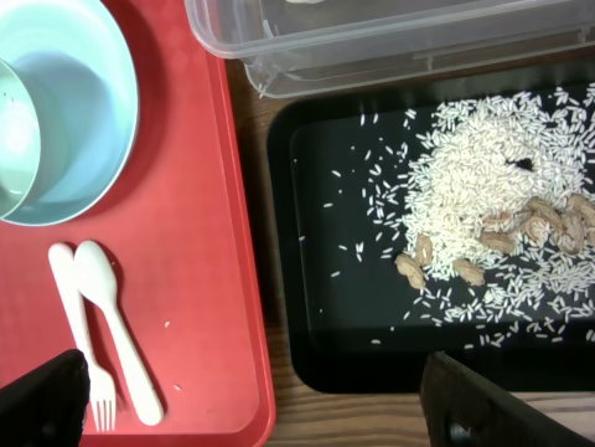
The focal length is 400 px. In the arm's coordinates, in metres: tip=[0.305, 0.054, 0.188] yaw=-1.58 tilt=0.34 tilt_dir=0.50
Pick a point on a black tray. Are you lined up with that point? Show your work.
Black tray: pixel (345, 311)
Where the gripper would land: (302, 236)
Offset right in the image ~ 0.032 m
Offset up in the image ~ -0.053 m
Image right, in the arm's axes = (cos(yaw), sin(yaw)) = (cos(-1.58), sin(-1.58)) = (-0.009, -1.000)
Image up, in the arm's axes = (-sin(yaw), cos(yaw)) = (1.000, -0.009)
Move = offset right * image right + offset up * image up = 0.032 * (-0.009, -1.000) + (-0.053) * (1.000, -0.009) = (-0.053, -0.032) m
Target = tip + move = (0.305, 0.054) + (-0.053, -0.032) = (0.252, 0.022) m
Distance to move = sqrt((-0.053)**2 + (-0.032)**2) = 0.062 m
Lined up (within 0.02 m)? 0.062 >= 0.02, so no
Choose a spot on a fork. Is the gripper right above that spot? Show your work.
Fork: pixel (61, 253)
Where the gripper would land: (302, 236)
Offset right in the image ~ -0.191 m
Offset up in the image ~ -0.022 m
Image right, in the arm's axes = (cos(yaw), sin(yaw)) = (cos(-1.58), sin(-1.58)) = (-0.009, -1.000)
Image up, in the arm's axes = (-sin(yaw), cos(yaw)) = (1.000, -0.009)
Move = offset right * image right + offset up * image up = -0.191 * (-0.009, -1.000) + (-0.022) * (1.000, -0.009) = (-0.020, 0.191) m
Target = tip + move = (0.305, 0.054) + (-0.020, 0.191) = (0.285, 0.245) m
Distance to move = sqrt((-0.020)**2 + 0.191**2) = 0.192 m
Lined up (within 0.02 m)? 0.192 >= 0.02, so no
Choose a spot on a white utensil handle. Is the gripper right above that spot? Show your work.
White utensil handle: pixel (146, 401)
Where the gripper would land: (302, 236)
Offset right in the image ~ -0.121 m
Offset up in the image ~ -0.140 m
Image right, in the arm's axes = (cos(yaw), sin(yaw)) = (cos(-1.58), sin(-1.58)) = (-0.009, -1.000)
Image up, in the arm's axes = (-sin(yaw), cos(yaw)) = (1.000, -0.009)
Move = offset right * image right + offset up * image up = -0.121 * (-0.009, -1.000) + (-0.140) * (1.000, -0.009) = (-0.139, 0.122) m
Target = tip + move = (0.305, 0.054) + (-0.139, 0.122) = (0.166, 0.176) m
Distance to move = sqrt((-0.139)**2 + 0.122**2) = 0.185 m
Lined up (within 0.02 m)? 0.185 >= 0.02, so no
